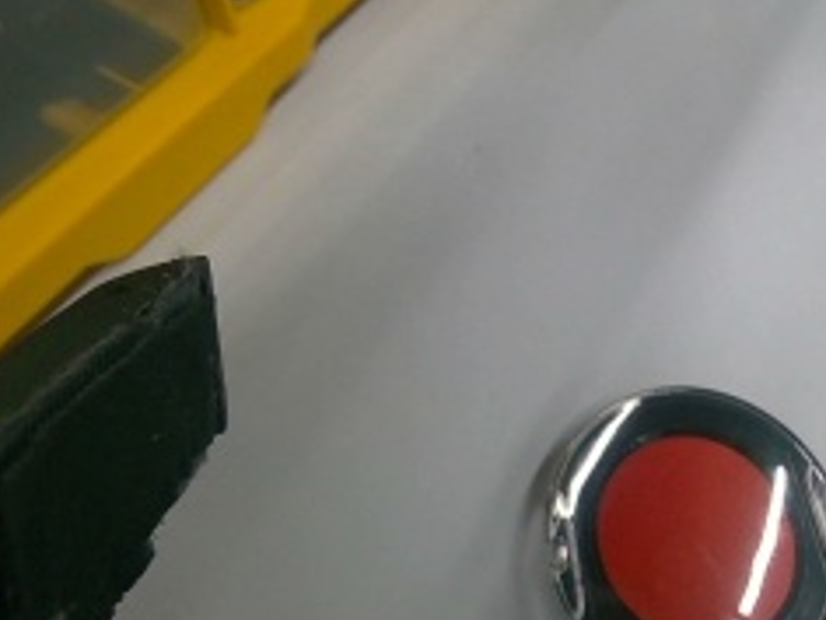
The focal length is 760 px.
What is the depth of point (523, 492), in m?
0.167
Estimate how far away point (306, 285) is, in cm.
19.2
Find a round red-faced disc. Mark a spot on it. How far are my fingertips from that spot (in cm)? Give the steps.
Where the fingertips would meet: pixel (590, 285), depth ≈ 11.4 cm
Round red-faced disc: pixel (698, 541), depth ≈ 15.4 cm
Forward = object depth - fingertip depth = 15.4 - 11.4 = 4.0 cm
Right of the fingertips ≈ 2.5 cm
Down from the fingertips ≈ 5.5 cm
Total distance = sqrt(forward^2 + right^2 + down^2) = sqrt(4.0^2 + 2.5^2 + 5.5^2) = 7.2 cm
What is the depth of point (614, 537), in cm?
15.3
